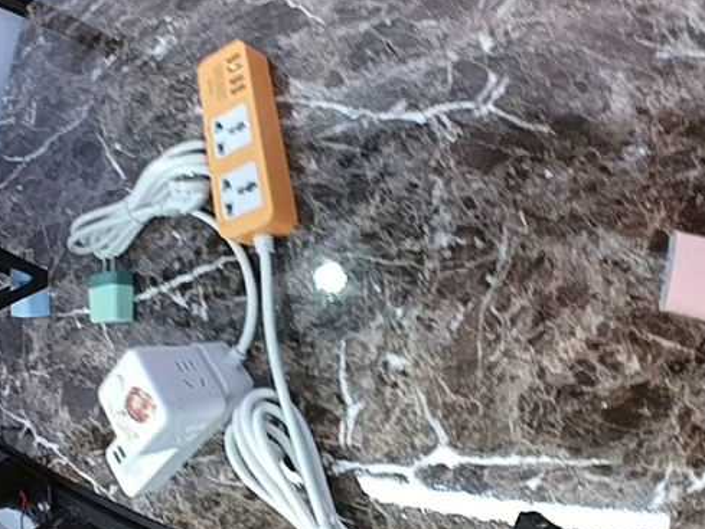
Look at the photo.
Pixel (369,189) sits 12.9 inches from the camera.
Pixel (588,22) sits 10.8 inches from the camera.
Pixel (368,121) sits 13.2 inches from the camera.
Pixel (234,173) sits 13.4 inches from the camera.
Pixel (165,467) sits 13.7 inches from the camera.
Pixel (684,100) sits 9.7 inches from the camera.
